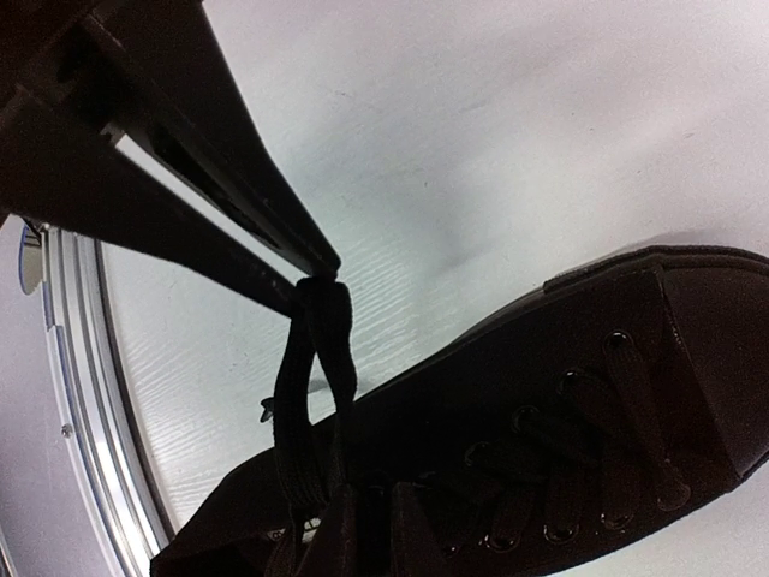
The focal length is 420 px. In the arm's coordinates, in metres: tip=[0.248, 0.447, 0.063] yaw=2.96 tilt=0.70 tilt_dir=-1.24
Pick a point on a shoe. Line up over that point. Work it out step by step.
Shoe: pixel (598, 409)
Spot straight below the gripper: (410, 474)
Offset right in the image ≈ 0.052 m
Offset up in the image ≈ 0.020 m
Image right, in the arm's axes = (cos(yaw), sin(yaw)) = (cos(2.96), sin(2.96)) = (-0.984, 0.181)
Image up, in the arm's axes = (-sin(yaw), cos(yaw)) = (-0.181, -0.984)
Move = offset right × image right + offset up × image up = 0.052 × (-0.984, 0.181) + 0.020 × (-0.181, -0.984) = (-0.055, -0.010) m
Goal = tip + move = (0.248, 0.447) + (-0.055, -0.010) = (0.193, 0.437) m
Length of the move = √((-0.055)² + (-0.010)²) = 0.056 m
Lined up to begin with (within 0.02 m)? 0.056 ≥ 0.02, so no
